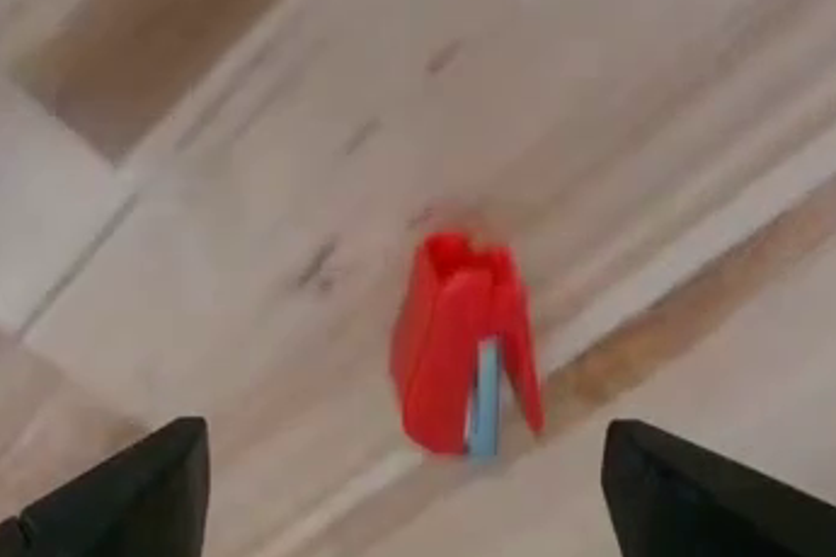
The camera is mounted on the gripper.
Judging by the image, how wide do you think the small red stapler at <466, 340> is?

I'd say 26 millimeters.

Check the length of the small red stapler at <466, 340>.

I'd guess 43 millimeters.

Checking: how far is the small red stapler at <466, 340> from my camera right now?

About 133 millimeters from the camera.

